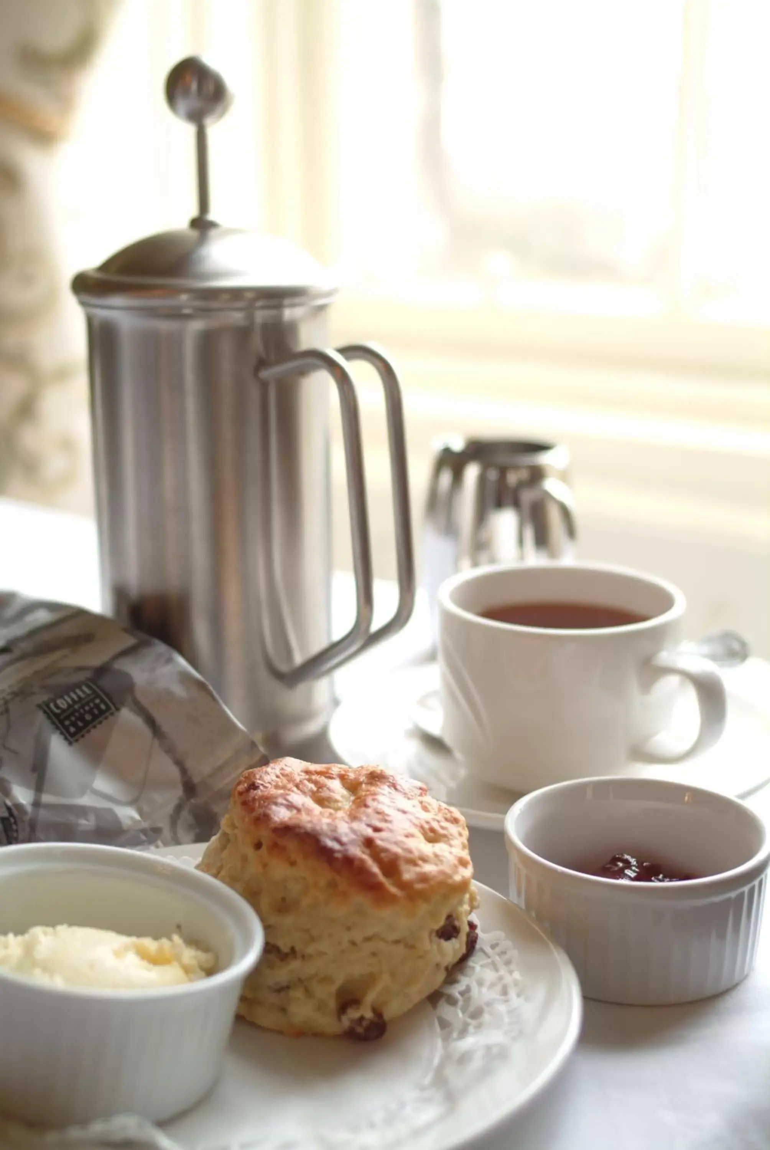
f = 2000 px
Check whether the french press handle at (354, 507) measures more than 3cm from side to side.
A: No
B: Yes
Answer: B
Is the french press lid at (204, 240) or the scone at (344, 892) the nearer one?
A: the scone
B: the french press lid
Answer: A
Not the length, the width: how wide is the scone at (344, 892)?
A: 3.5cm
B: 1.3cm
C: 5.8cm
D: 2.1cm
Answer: C
